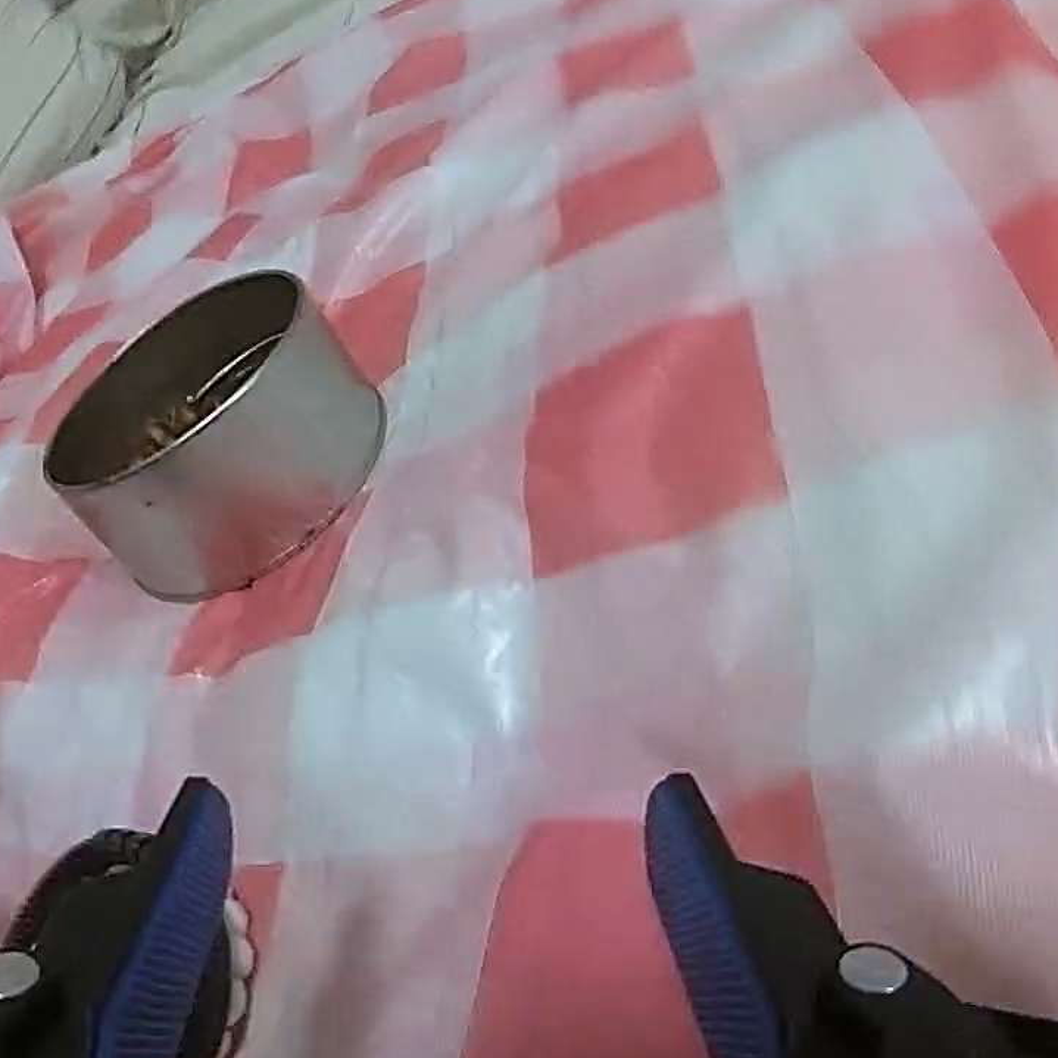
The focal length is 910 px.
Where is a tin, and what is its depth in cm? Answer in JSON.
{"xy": [222, 443], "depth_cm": 22.9}
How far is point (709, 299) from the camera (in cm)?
19.3
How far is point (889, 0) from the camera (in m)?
0.23
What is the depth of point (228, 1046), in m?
0.15
